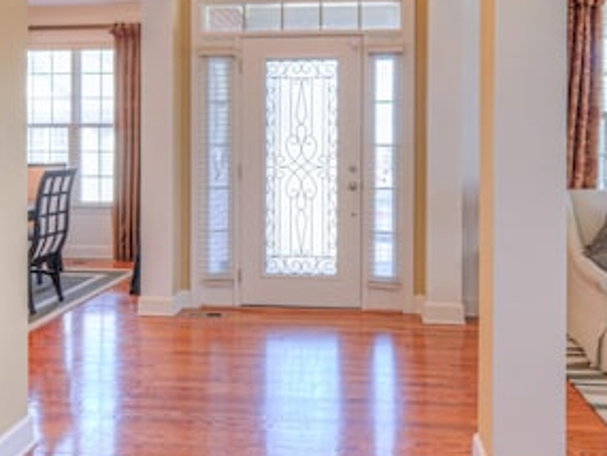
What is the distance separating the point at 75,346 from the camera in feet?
12.9

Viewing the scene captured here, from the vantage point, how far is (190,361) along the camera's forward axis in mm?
3665

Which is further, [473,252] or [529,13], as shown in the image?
[473,252]

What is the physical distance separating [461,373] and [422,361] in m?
0.26

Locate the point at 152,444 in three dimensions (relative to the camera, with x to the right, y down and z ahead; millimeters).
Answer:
(-612, 858, 2687)

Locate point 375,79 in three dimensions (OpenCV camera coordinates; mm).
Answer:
(529, -1092, 4562)

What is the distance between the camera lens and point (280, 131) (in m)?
4.70

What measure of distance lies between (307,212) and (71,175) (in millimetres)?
1972

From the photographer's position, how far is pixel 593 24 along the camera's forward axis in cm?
435

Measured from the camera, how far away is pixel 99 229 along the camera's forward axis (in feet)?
23.0

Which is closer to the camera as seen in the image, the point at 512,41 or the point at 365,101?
the point at 512,41

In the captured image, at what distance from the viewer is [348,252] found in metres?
4.74

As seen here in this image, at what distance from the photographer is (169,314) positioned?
4597 millimetres

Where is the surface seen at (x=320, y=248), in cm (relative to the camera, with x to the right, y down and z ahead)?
(13, 13, 479)

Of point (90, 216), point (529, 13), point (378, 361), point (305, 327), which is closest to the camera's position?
point (529, 13)

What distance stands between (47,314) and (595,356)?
3561 mm

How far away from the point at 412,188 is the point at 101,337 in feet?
7.64

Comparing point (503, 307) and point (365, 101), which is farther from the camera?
point (365, 101)

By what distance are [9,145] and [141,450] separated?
1.30 meters

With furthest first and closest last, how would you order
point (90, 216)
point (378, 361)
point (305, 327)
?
point (90, 216) → point (305, 327) → point (378, 361)

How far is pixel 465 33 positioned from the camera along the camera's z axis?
4381mm

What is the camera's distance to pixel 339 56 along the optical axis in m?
4.54

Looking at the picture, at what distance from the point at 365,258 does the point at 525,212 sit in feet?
8.54
